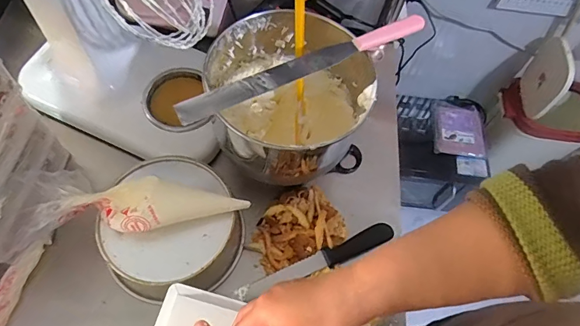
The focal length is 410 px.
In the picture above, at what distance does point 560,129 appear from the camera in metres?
1.214

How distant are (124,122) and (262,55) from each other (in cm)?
25.2

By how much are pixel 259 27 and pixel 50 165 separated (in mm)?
388

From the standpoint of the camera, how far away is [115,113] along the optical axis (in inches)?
26.00

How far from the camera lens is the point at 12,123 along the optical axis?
0.527m

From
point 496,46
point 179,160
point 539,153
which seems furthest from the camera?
point 539,153

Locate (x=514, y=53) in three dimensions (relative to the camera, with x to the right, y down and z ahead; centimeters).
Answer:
(63.8, -31.2, 120.5)

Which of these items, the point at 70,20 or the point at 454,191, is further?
the point at 454,191

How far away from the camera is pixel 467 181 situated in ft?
4.075

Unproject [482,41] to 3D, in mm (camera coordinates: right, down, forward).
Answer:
(541, -344, 1185)

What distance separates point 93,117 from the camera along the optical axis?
65.9 cm

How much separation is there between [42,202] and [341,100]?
0.445 meters

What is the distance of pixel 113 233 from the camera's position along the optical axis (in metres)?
0.539

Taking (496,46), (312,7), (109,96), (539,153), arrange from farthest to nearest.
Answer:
(539,153)
(496,46)
(312,7)
(109,96)

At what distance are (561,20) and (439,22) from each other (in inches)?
11.50

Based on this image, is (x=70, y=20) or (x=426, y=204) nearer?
(x=70, y=20)

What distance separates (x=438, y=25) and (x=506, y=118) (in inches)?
13.71

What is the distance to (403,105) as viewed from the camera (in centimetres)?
135.6

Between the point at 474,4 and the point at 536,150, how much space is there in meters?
0.524

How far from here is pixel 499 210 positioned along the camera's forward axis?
324mm

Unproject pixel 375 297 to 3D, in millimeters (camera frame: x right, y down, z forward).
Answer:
(64, 101, 313)

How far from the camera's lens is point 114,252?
529 mm

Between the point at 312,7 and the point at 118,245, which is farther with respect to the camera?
the point at 312,7
